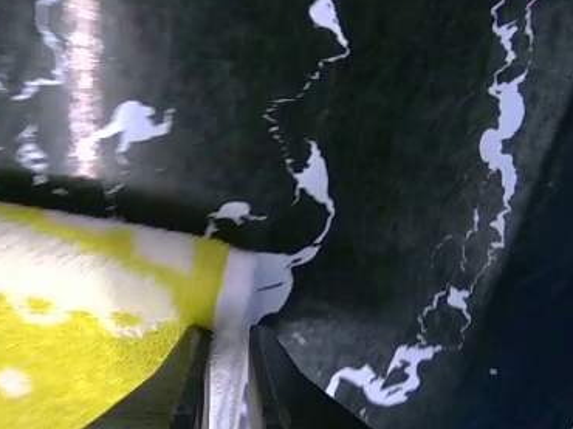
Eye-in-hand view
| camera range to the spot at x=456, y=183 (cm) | 13 |
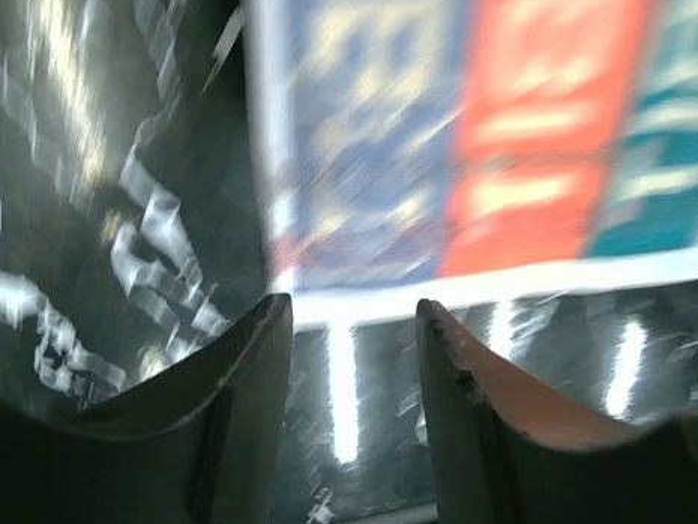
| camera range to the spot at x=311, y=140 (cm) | 21 |
